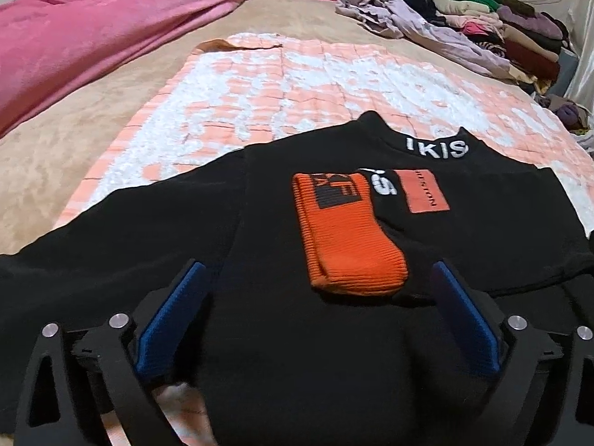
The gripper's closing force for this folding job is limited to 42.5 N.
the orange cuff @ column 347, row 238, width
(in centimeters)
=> The orange cuff @ column 347, row 238: about 5.2 centimeters.
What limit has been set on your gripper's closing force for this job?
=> The closing force is limited to 42.5 N.
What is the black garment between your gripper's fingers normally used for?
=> Wearing on the upper body.
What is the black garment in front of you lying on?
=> It is lying on a peach-and-white patterned cloth spread over a beige surface.
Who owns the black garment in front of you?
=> I can't tell from the photo.
